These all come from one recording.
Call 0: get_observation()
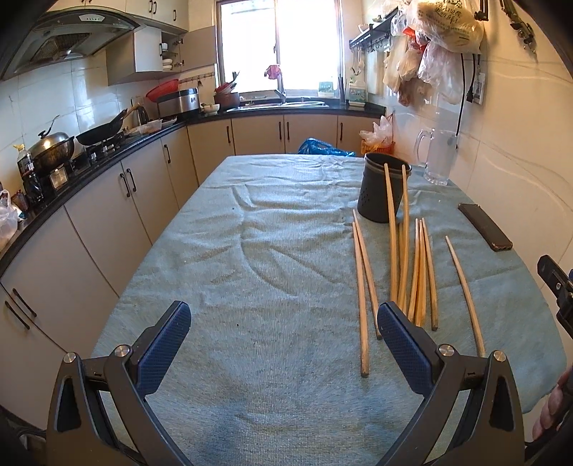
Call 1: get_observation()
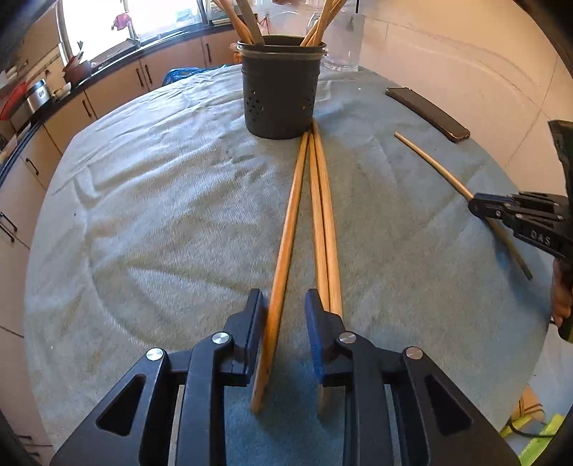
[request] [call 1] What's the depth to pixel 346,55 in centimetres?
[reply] About 33.3cm
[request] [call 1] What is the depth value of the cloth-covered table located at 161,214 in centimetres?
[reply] About 16.0cm
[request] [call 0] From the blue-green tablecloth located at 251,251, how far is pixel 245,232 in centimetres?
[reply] About 4.6cm
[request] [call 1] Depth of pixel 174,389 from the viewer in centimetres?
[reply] About 6.3cm
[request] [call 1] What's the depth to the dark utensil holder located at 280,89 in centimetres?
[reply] About 16.0cm
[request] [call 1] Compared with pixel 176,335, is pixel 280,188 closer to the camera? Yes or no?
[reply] No
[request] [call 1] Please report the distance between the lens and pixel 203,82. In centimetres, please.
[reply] About 32.1cm
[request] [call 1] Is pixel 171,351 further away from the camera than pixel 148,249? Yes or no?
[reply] No
